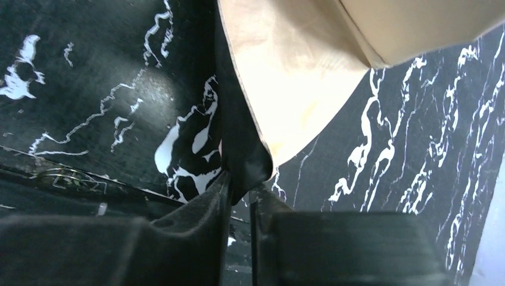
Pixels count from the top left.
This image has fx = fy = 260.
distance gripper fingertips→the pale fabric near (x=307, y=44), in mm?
97 millimeters
